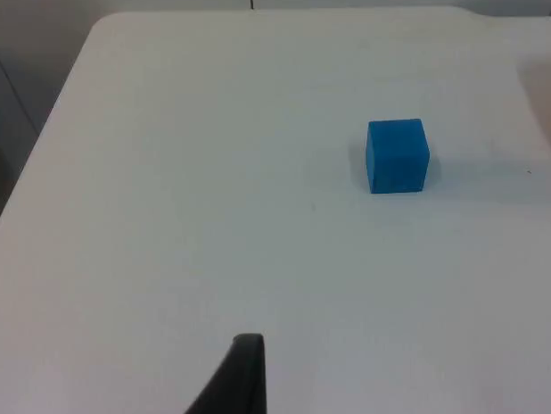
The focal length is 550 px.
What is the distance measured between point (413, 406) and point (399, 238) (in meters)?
0.15

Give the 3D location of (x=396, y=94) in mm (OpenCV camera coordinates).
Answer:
(136, -127, 621)

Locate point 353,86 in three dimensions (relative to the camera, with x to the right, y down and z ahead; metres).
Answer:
(0.090, -0.139, 0.635)

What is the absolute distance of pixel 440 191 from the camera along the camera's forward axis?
520 mm

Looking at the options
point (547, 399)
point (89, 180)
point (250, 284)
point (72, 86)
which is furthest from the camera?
point (72, 86)

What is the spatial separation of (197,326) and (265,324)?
5.4cm

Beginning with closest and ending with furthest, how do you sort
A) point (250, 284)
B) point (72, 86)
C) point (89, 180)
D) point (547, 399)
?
point (547, 399), point (250, 284), point (89, 180), point (72, 86)

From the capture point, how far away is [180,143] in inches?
22.87

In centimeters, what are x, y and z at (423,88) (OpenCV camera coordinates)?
(16.7, -13.4, 62.6)

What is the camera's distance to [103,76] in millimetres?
667

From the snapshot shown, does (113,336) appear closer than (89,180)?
Yes

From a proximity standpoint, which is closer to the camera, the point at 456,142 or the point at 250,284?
the point at 250,284

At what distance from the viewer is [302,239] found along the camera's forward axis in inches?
19.18

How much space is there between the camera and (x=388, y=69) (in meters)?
0.65

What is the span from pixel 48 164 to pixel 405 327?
0.39 m

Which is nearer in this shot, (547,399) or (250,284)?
(547,399)

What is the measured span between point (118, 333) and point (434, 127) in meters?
0.38

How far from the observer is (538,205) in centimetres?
50.4

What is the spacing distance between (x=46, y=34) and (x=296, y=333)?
2.034 ft

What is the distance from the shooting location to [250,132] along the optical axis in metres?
0.59

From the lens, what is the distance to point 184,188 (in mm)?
535

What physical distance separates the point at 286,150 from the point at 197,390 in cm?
26.6

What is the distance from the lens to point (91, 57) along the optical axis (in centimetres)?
69.5
